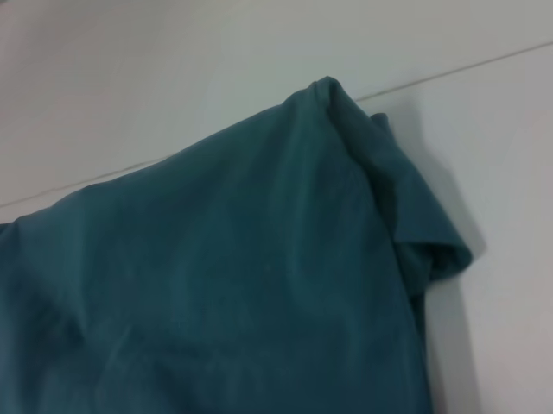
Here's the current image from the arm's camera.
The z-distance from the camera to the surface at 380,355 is 244 millimetres.
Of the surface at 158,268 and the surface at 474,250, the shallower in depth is the surface at 474,250.
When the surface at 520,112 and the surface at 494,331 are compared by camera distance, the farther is the surface at 520,112.
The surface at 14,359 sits 373 millimetres from the camera.
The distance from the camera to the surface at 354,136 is 322 millimetres.
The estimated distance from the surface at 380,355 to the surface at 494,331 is 51 millimetres.
